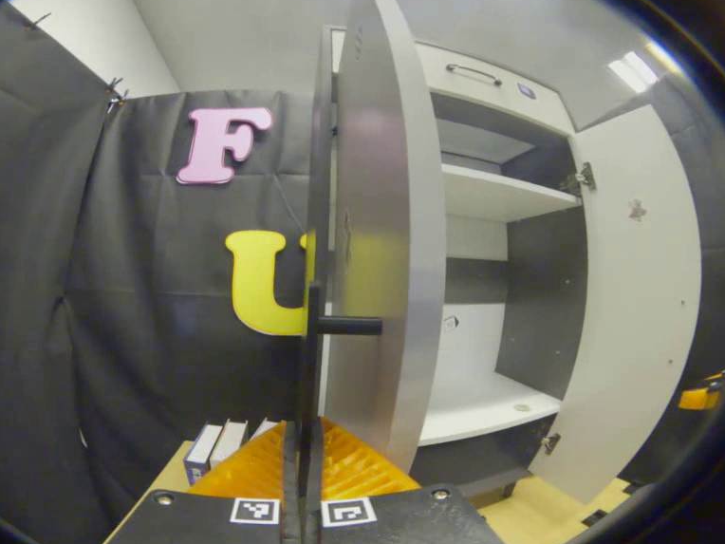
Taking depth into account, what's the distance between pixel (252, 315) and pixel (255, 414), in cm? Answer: 29.8 centimeters
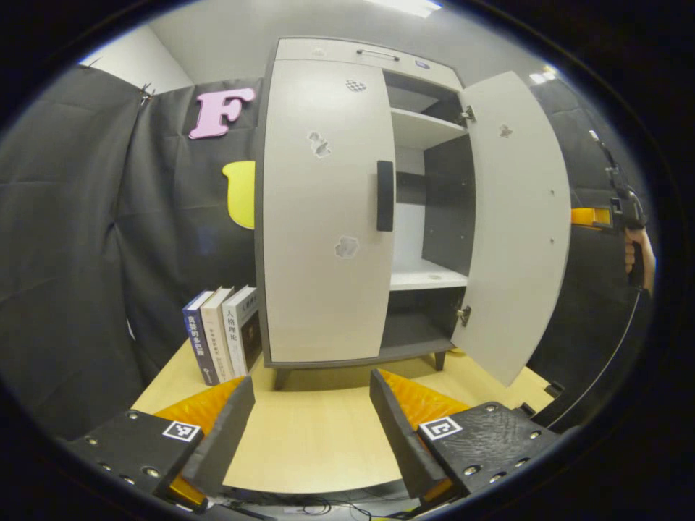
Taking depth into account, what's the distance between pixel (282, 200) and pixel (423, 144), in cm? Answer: 54.7 centimeters
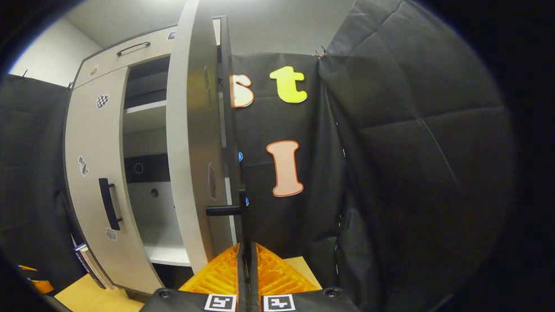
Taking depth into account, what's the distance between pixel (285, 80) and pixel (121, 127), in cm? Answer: 88.5 centimeters
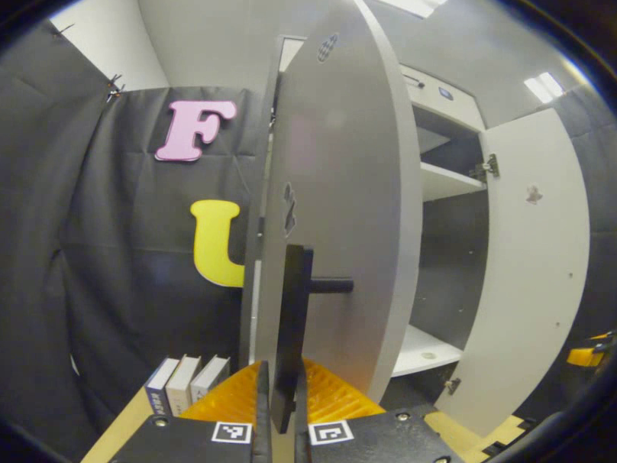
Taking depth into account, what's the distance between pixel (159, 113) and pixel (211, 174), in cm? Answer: 35.3 centimeters
